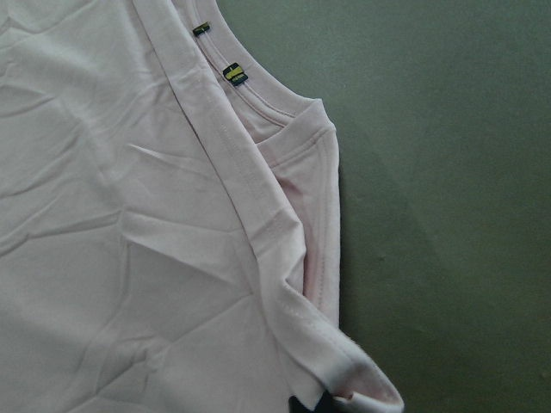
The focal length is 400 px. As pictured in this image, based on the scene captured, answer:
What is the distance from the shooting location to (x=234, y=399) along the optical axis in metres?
0.206

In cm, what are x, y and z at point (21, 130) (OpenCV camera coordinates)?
(-18.8, -5.5, 29.2)

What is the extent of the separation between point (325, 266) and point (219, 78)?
0.146 meters

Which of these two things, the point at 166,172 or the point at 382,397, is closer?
the point at 382,397

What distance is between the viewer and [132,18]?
302 mm

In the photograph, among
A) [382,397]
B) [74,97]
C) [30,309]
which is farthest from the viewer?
[74,97]

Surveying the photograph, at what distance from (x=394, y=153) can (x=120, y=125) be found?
18.3 centimetres

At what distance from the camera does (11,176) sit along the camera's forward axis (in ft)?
0.923

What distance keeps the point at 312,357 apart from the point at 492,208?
0.420 feet

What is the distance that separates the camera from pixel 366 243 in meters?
0.218

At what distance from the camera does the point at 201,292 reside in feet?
0.746

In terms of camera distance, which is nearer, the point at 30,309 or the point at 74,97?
the point at 30,309

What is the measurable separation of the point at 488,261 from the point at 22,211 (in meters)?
0.291

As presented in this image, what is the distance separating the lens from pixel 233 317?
0.219 m

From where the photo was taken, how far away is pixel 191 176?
0.822 feet

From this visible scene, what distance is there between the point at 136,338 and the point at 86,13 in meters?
0.253

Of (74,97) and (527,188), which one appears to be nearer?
(527,188)

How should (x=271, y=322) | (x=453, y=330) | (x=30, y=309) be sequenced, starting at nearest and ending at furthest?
(x=271, y=322)
(x=453, y=330)
(x=30, y=309)

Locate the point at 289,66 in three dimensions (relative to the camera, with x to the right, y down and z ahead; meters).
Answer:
(0.009, -0.091, 0.261)

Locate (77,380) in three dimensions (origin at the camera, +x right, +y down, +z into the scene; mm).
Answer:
(-116, 102, 230)

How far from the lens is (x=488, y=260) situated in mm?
203

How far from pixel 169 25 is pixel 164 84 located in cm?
5.1

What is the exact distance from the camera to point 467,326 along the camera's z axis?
7.75 inches
